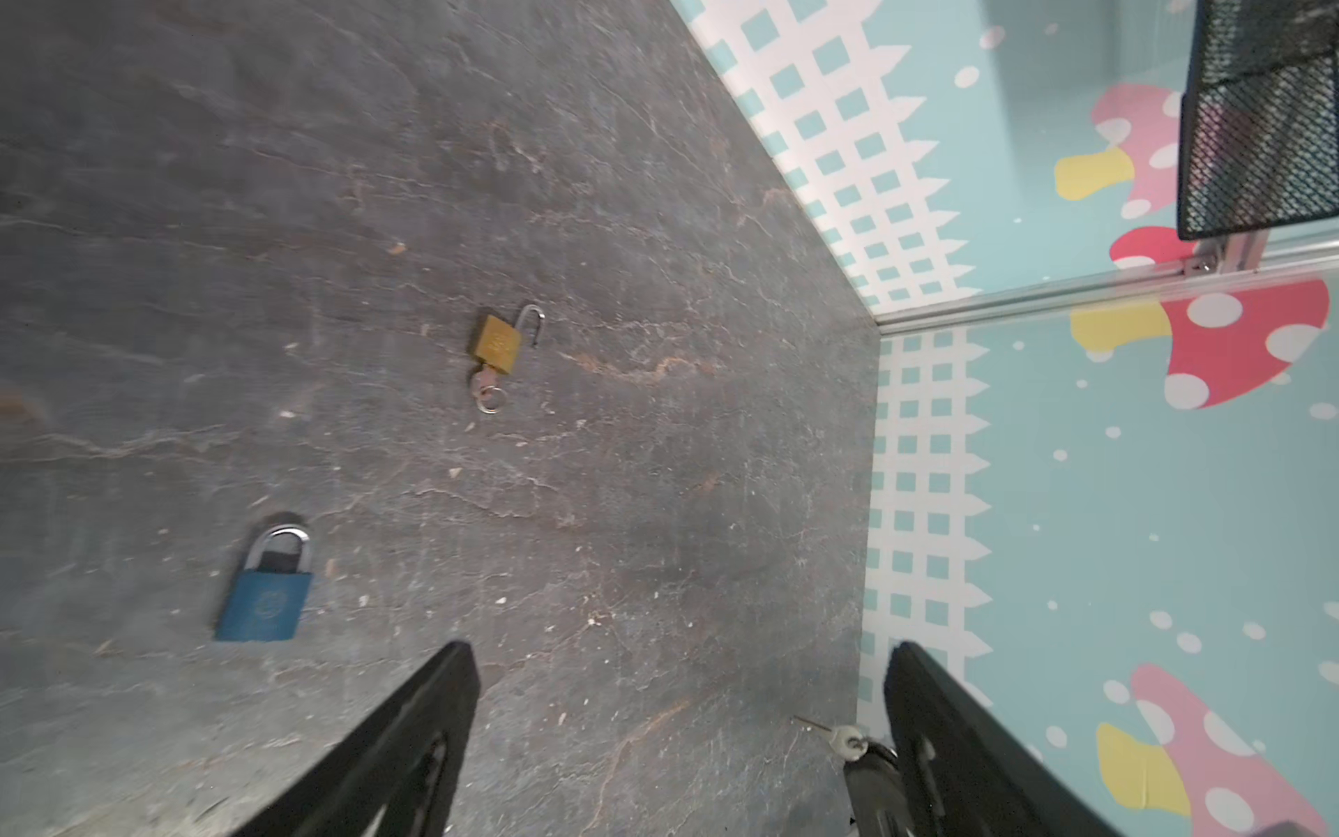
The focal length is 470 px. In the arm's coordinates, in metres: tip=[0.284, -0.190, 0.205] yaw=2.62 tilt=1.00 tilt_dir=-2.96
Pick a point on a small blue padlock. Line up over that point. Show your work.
Small blue padlock: pixel (267, 600)
Going straight down, the gripper lands at: (351, 555)
Offset right in the image ≈ -0.031 m
Offset up in the image ≈ -0.011 m
Image right, in the arm's axes = (cos(yaw), sin(yaw)) = (cos(2.62), sin(2.62)) = (-0.867, 0.498)
Image up, in the arm's axes = (-sin(yaw), cos(yaw)) = (-0.498, -0.867)
Move = offset right × image right + offset up × image up = -0.031 × (-0.867, 0.498) + (-0.011) × (-0.498, -0.867) = (0.032, -0.006) m
New position = tip + move = (0.284, -0.190) + (0.032, -0.006) = (0.316, -0.196) m
Length of the move = √(0.032² + (-0.006)²) = 0.033 m
Lined up already (within 0.02 m)? 0.033 ≥ 0.02, so no
